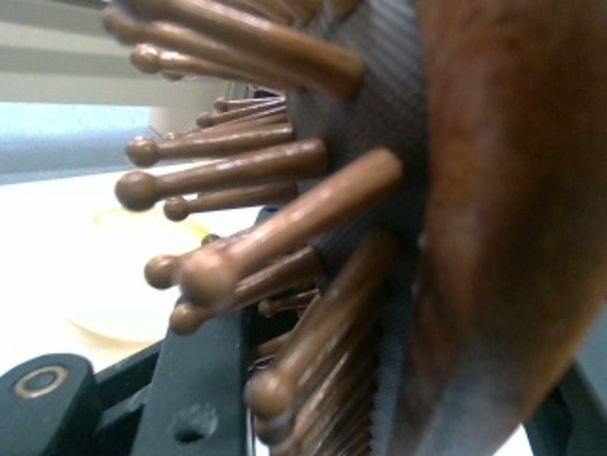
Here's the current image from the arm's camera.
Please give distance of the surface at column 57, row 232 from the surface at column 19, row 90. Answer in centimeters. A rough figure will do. approximately 121 cm
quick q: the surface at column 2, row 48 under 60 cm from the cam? no
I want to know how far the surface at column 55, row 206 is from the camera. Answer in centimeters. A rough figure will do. approximately 42 cm
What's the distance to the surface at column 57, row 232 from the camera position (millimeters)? approximately 371 mm
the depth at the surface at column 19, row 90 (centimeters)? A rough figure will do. approximately 130 cm
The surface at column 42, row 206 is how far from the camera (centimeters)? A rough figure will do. approximately 41 cm
